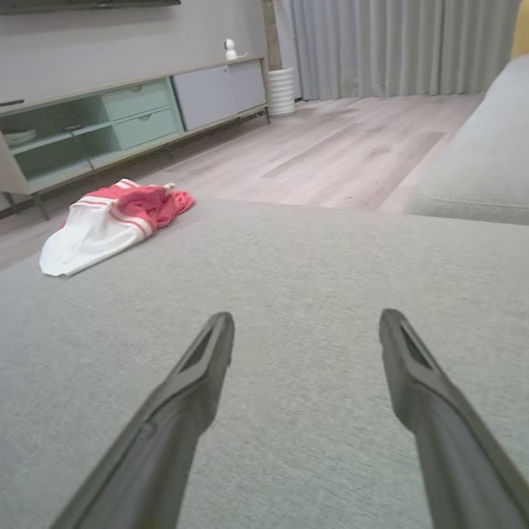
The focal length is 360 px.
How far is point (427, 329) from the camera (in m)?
0.246
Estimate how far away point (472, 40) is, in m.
2.934
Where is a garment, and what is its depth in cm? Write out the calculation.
Position in the image: (102, 220)
Edge pixels: (41, 254), (174, 187)
Apparent size = sqrt((174 - 41)^2 + (254 - 187)^2) = 149 px
True size: about 18.7 cm
Distance from the camera = focal length * true size / apparent size = 360 * 18.7 / 149 = 45.2 cm
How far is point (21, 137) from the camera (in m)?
1.652
